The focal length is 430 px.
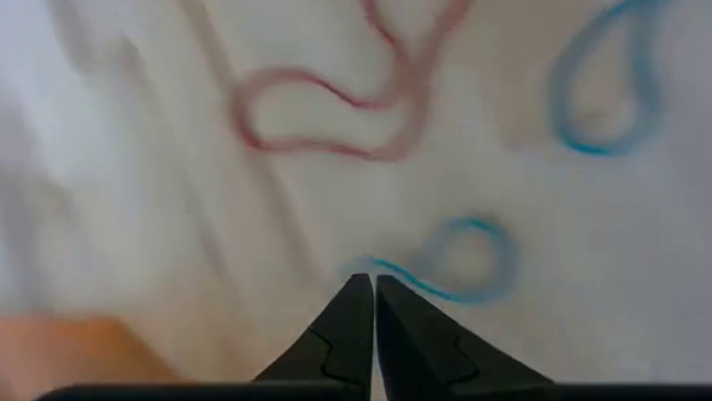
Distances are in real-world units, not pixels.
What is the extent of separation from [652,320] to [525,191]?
0.058 metres

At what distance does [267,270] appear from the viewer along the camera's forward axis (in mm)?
193

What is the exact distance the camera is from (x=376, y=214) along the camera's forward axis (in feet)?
0.581

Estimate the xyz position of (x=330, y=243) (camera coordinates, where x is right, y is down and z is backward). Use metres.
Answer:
(-0.011, 0.019, -0.183)

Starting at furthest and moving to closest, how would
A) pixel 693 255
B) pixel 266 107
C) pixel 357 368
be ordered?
1. pixel 266 107
2. pixel 693 255
3. pixel 357 368

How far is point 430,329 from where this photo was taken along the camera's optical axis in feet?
0.246

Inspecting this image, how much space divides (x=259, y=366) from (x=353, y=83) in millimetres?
132

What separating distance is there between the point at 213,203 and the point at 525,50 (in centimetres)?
14.7

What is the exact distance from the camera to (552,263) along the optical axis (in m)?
0.156

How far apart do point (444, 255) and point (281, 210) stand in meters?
0.073

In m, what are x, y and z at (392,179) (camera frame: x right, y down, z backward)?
(0.014, -0.008, -0.175)

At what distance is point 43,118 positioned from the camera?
243 mm

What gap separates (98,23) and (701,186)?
0.921ft

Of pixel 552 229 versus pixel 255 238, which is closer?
pixel 552 229

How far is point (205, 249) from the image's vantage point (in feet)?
0.669

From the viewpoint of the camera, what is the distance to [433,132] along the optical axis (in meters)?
0.171

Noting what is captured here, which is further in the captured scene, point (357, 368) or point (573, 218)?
point (573, 218)

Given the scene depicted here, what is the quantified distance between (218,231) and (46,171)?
0.412 feet

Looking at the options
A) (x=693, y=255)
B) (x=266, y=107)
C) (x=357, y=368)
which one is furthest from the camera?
(x=266, y=107)

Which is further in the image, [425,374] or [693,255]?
[693,255]

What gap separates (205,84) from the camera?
206 millimetres

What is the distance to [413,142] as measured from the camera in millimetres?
173

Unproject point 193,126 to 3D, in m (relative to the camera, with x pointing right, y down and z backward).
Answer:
(-0.080, -0.036, -0.208)
